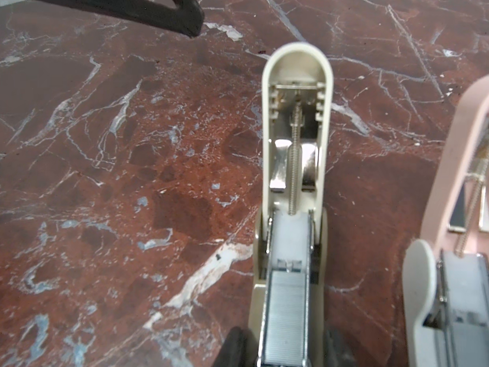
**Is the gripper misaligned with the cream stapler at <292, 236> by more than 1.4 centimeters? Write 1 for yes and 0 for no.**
1

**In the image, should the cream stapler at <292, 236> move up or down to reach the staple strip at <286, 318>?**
Down

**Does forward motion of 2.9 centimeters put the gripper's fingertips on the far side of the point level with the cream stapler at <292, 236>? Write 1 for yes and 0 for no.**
1

